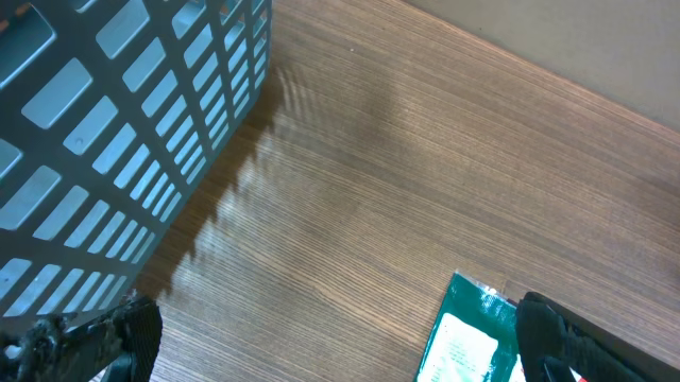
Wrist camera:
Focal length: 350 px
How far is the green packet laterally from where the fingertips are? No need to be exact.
right: 5 inches
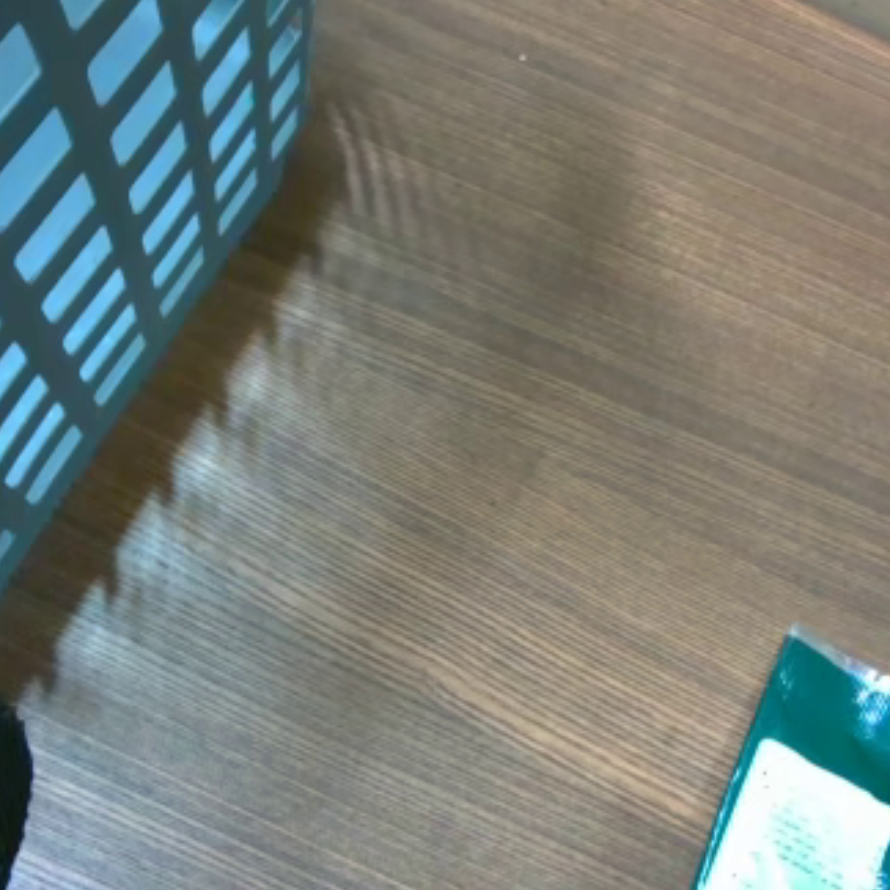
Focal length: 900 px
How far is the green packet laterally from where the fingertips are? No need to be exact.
right: 5 inches
